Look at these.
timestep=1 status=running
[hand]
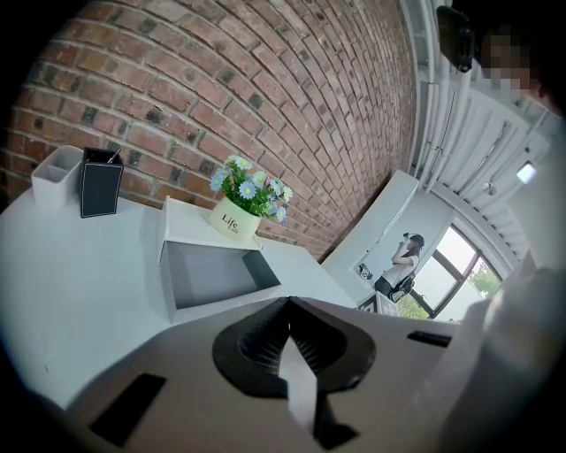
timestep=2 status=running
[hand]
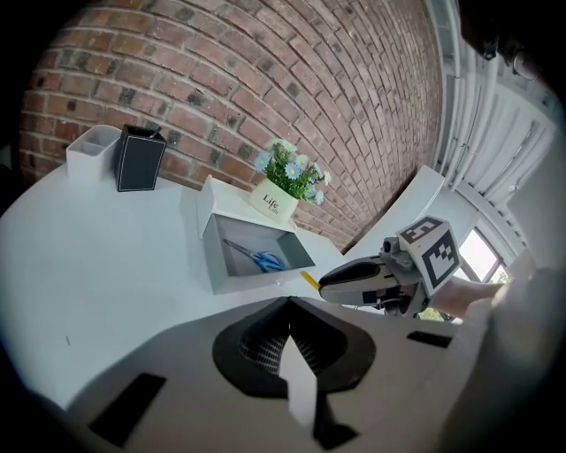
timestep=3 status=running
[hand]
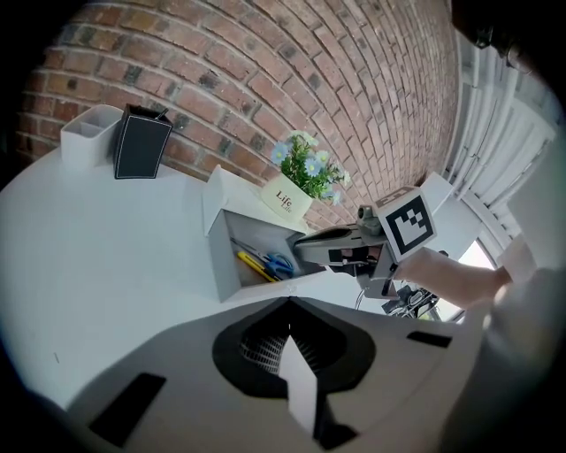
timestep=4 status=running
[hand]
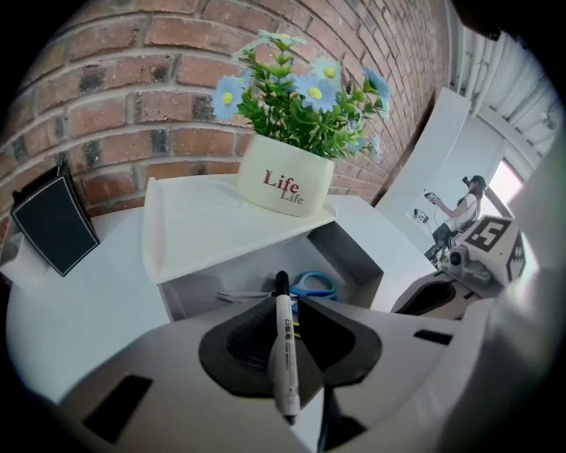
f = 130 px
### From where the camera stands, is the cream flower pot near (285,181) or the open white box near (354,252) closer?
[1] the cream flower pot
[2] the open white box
1

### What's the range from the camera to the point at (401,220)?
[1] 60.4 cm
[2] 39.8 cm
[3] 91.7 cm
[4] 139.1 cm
3

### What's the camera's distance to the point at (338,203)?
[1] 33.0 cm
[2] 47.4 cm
2

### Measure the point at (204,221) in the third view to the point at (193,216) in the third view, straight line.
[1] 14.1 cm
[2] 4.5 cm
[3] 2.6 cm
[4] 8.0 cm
3

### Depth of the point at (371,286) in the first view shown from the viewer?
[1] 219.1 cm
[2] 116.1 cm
2

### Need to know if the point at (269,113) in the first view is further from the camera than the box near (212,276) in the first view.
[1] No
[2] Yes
2

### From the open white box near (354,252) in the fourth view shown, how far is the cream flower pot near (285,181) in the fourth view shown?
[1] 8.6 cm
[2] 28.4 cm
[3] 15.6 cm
3

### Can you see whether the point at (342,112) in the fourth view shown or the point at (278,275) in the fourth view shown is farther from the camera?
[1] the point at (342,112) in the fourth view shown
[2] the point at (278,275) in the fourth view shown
2

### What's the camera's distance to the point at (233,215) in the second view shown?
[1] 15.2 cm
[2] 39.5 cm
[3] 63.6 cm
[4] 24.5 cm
4

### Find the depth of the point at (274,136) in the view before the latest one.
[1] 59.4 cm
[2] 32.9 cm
2

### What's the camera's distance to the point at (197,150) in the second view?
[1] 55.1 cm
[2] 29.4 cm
2

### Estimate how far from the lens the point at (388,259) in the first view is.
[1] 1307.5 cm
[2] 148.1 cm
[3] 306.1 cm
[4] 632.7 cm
2

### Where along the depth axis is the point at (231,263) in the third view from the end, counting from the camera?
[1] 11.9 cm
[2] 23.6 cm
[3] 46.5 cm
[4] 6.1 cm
2

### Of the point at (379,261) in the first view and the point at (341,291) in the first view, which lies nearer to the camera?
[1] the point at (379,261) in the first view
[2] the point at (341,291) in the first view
2

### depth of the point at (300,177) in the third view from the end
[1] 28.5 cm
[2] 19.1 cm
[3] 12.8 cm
1

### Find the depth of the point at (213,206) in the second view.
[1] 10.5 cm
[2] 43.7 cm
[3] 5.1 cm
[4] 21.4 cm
4

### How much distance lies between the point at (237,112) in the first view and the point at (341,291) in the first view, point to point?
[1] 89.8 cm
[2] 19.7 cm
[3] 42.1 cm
1

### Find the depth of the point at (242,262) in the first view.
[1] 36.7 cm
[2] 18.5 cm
1

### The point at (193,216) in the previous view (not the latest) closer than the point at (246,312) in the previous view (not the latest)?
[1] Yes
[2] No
2

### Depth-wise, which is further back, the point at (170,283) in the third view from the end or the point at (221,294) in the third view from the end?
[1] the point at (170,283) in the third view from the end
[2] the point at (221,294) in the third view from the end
2

